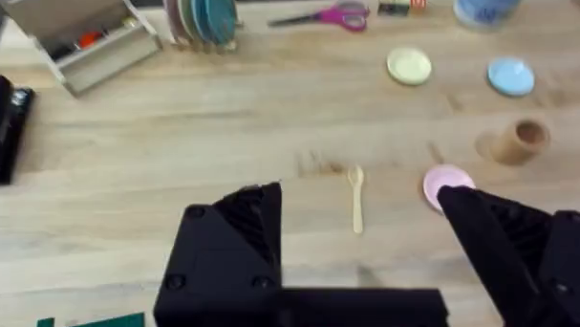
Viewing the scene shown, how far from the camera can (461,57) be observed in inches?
26.14

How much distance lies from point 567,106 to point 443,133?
233 millimetres

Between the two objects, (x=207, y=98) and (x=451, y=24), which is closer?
(x=207, y=98)

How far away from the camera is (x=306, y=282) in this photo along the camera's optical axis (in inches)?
18.93

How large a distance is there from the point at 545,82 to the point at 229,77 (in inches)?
22.49

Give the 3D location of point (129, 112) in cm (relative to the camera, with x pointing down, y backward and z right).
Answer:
(-8.8, -59.5, -27.7)

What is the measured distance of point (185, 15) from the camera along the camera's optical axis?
0.585 m

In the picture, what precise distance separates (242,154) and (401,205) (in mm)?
261

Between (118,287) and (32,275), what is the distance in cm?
12.2

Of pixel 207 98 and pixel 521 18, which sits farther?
pixel 521 18

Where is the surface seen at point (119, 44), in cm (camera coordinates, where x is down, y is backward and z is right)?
(-21.5, -62.5, -30.8)

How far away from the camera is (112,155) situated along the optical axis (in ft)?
1.830

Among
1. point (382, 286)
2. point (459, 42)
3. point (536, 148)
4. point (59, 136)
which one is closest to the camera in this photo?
point (382, 286)

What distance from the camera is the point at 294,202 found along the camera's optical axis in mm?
529

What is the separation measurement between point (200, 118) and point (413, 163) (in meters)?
0.361

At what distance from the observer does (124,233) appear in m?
0.502

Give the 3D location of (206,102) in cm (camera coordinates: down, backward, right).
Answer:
(-10.6, -60.6, -14.5)

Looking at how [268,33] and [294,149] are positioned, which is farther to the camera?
[268,33]

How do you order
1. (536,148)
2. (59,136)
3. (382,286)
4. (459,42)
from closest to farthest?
(382,286), (536,148), (59,136), (459,42)

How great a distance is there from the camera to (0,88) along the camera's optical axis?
571 mm

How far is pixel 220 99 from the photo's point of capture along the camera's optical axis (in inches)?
24.02

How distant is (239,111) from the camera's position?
0.600 m

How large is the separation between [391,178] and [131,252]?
404 millimetres
